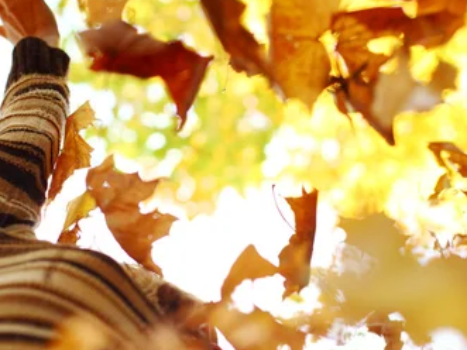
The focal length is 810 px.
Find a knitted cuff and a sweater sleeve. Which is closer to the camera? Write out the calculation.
Knitted cuff: pixel (37, 59), depth ≈ 117.4 cm
Sweater sleeve: pixel (13, 151), depth ≈ 98.3 cm
Comparison: 98.3 < 117.4
Closer: sweater sleeve
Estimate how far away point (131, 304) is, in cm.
77.4
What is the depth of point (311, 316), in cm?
108.7
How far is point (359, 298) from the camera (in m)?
1.085
